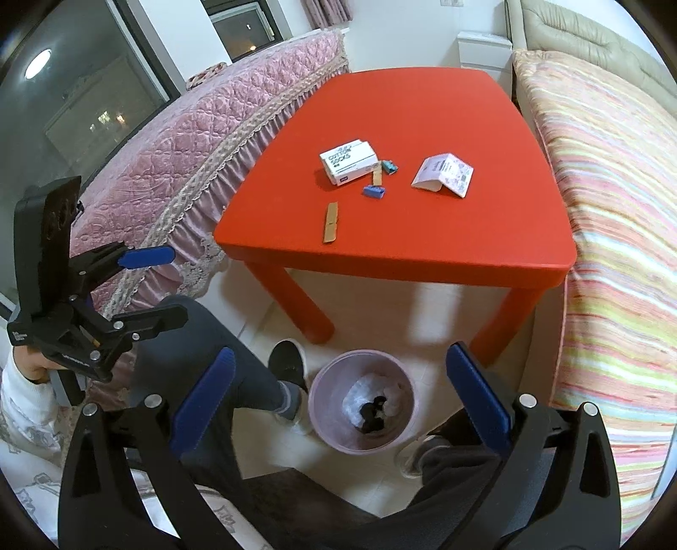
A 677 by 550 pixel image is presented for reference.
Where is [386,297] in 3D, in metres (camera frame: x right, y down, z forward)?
(0.144, 0.068, 0.759)

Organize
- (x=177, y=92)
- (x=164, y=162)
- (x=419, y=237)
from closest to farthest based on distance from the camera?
(x=419, y=237), (x=164, y=162), (x=177, y=92)

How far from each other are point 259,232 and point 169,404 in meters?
0.31

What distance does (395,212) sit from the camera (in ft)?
1.00

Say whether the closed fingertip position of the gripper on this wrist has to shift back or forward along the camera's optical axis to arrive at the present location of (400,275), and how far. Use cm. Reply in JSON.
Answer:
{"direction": "forward", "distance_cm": 16.4}

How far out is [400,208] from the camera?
0.30 m

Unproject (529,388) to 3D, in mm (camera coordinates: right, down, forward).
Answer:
(375, 222, 371)

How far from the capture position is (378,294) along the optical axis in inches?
30.30

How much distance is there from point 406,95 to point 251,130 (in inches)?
14.53

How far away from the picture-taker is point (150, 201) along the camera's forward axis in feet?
1.21

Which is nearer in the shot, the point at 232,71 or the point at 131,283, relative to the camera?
the point at 131,283

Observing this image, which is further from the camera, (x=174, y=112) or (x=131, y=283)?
(x=174, y=112)

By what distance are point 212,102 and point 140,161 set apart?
195 millimetres

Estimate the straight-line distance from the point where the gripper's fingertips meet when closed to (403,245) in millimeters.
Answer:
178

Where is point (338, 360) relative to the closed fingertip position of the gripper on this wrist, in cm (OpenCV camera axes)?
(-0.1, 13.2, 36.7)

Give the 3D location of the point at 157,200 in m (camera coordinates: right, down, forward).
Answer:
(-0.332, -0.137, 0.381)

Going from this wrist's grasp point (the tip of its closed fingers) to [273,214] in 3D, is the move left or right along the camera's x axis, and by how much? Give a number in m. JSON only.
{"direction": "left", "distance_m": 0.095}

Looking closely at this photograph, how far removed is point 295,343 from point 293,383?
0.14m

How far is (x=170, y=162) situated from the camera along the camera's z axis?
0.38 meters

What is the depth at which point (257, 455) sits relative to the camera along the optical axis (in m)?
0.61

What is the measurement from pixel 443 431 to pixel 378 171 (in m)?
0.55

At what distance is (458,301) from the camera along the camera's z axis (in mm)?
688

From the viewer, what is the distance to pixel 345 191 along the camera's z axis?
0.35 m

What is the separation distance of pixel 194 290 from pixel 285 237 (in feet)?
1.06

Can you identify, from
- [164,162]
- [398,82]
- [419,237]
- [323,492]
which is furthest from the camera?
[398,82]

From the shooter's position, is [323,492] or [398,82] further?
[398,82]

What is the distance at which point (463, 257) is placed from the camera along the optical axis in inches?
9.80
